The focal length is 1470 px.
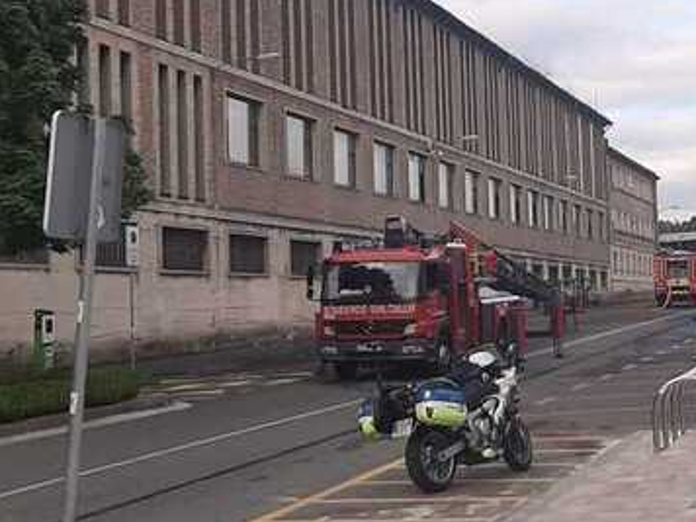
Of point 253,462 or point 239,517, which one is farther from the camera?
point 253,462

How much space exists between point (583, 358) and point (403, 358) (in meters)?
7.89

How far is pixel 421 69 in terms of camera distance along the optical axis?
64.4 m

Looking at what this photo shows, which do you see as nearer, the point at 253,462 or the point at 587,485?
the point at 587,485

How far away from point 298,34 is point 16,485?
36071mm

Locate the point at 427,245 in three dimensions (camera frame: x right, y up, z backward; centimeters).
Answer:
(154, 30, -2870)

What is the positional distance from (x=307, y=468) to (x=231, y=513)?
114 inches

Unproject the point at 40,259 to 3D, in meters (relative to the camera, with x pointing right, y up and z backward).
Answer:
(-6.91, 0.08, -35.06)

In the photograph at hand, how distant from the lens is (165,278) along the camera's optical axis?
41180mm

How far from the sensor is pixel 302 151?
51.4m

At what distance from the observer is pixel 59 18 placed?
25.4 metres

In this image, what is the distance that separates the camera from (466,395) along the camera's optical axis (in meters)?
13.8

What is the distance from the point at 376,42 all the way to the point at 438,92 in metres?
8.48

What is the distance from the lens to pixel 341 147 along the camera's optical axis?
5467 cm

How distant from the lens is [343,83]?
54886mm

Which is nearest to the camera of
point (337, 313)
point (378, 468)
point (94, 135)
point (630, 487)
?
point (94, 135)

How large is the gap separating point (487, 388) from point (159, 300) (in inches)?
1074

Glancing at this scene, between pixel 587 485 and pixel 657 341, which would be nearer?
pixel 587 485

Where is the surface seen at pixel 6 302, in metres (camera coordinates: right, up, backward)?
(-7.38, -0.86, -33.95)

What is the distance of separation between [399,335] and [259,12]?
23.5 meters

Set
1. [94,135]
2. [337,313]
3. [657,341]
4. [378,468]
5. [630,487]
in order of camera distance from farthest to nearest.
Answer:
[657,341] → [337,313] → [378,468] → [630,487] → [94,135]

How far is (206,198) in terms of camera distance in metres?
43.9

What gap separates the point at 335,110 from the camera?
54.0 metres
